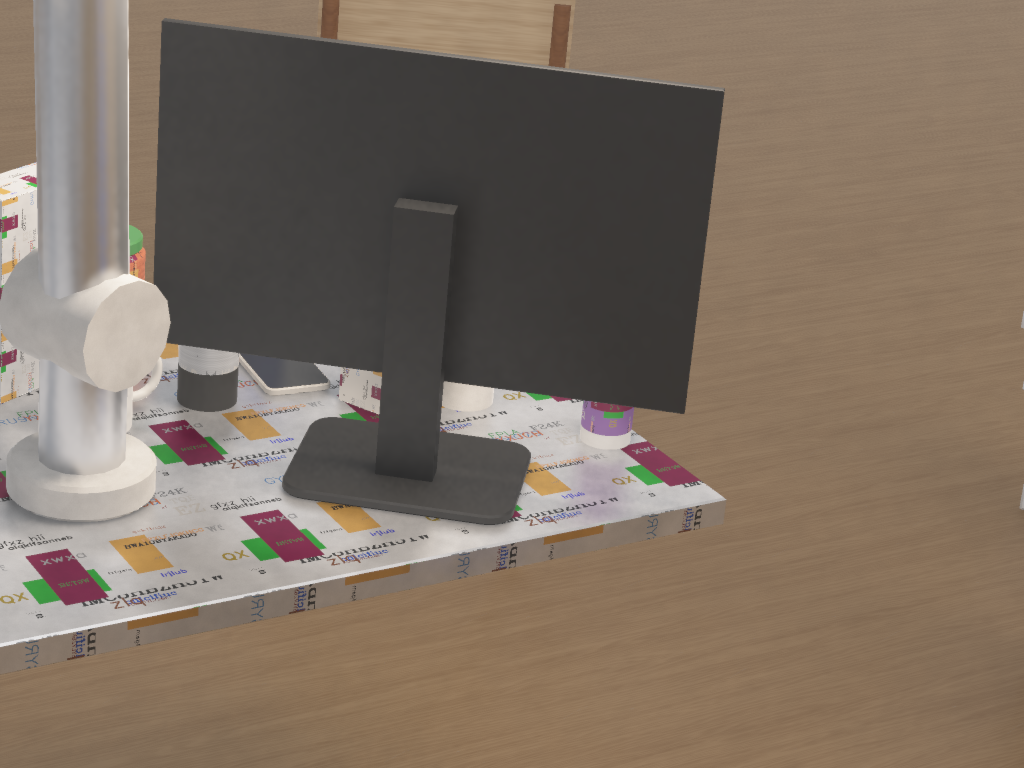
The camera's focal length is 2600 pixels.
Along the viewing direction, how far away is the monitor at pixel [430, 241]? I need it in m.
Answer: Roughly 2.36 meters.
Along the viewing direction, how far away is the spot at pixel [470, 645]? I need it in m.
Answer: Roughly 3.97 meters.
Along the viewing direction, how far away is the spot at pixel [882, 143]? I need it in m.
Answer: Roughly 6.39 meters.
Along the viewing direction, how far away is the spot at pixel [36, 335]? I need it in m.
Answer: Roughly 2.30 meters.
Along the viewing direction, how far away is the spot at pixel [463, 320]? I need it in m.
Answer: Roughly 2.42 meters.
Along the viewing direction, how far away is the spot at pixel [451, 72]? I need it in m.
Answer: Roughly 2.33 meters.
